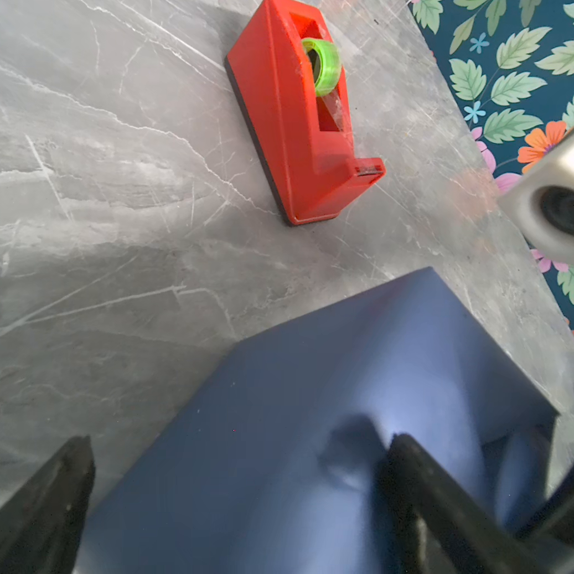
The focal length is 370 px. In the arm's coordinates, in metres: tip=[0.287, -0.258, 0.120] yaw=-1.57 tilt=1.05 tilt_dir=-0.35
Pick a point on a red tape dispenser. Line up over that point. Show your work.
Red tape dispenser: pixel (283, 60)
Spot straight below the gripper: (117, 460)
Offset right in the image ≈ 0.067 m
Offset up in the image ≈ 0.242 m
Image right, in the arm's axes = (cos(yaw), sin(yaw)) = (cos(-1.57), sin(-1.57)) = (0.001, -1.000)
Image up, in the arm's axes = (-sin(yaw), cos(yaw)) = (1.000, 0.001)
Move = offset right × image right + offset up × image up = 0.067 × (0.001, -1.000) + 0.242 × (1.000, 0.001) = (0.242, -0.067) m
Target = tip + move = (0.287, -0.258) + (0.242, -0.067) = (0.529, -0.325) m
Distance to move = √(0.242² + (-0.067)²) = 0.251 m
Lined up already (within 0.02 m)? 0.251 ≥ 0.02, so no
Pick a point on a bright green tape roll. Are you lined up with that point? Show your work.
Bright green tape roll: pixel (324, 58)
Spot straight below the gripper: (117, 460)
Offset right in the image ≈ 0.088 m
Offset up in the image ≈ 0.236 m
Image right, in the arm's axes = (cos(yaw), sin(yaw)) = (cos(-1.57), sin(-1.57)) = (0.001, -1.000)
Image up, in the arm's axes = (-sin(yaw), cos(yaw)) = (1.000, 0.001)
Move = offset right × image right + offset up × image up = 0.088 × (0.001, -1.000) + 0.236 × (1.000, 0.001) = (0.236, -0.088) m
Target = tip + move = (0.287, -0.258) + (0.236, -0.088) = (0.523, -0.346) m
Distance to move = √(0.236² + (-0.088)²) = 0.252 m
Lined up (within 0.02 m)? 0.252 ≥ 0.02, so no
